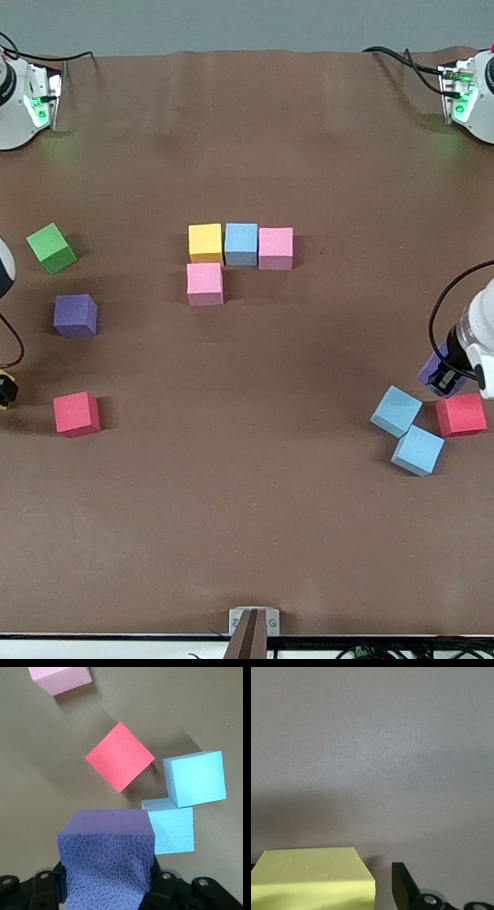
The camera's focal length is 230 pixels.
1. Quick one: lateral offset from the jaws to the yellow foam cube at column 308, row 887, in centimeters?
0.5 cm left.
